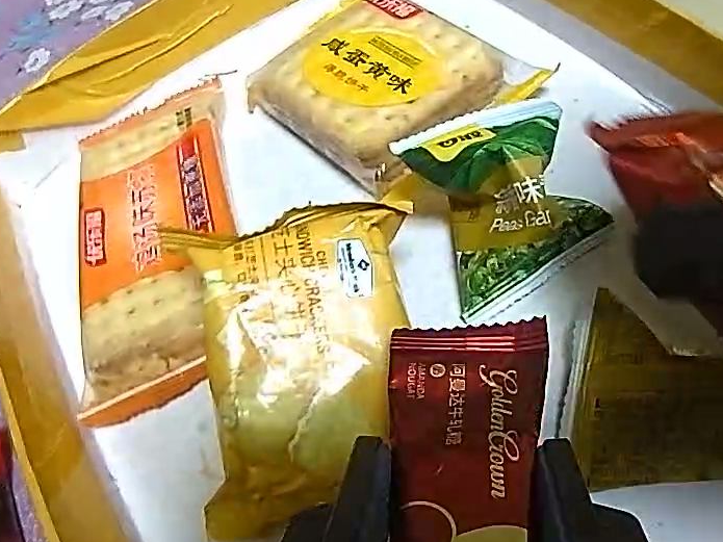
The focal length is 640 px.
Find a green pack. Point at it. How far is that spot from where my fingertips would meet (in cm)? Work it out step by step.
Where the fingertips would meet: at (456, 455), depth ≈ 13.1 cm
Green pack: at (516, 235), depth ≈ 17.5 cm
Forward = object depth − fingertip depth = 17.5 − 13.1 = 4.4 cm
Right of the fingertips ≈ 1.6 cm
Down from the fingertips ≈ -4.9 cm
Distance = √(forward² + right² + down²) = √(4.4² + 1.6² + (-4.9)²) = 6.8 cm
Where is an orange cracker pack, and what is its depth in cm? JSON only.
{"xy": [152, 170], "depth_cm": 20.4}
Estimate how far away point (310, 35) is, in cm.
23.3
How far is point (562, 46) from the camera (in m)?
0.244
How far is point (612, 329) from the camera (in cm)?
15.9
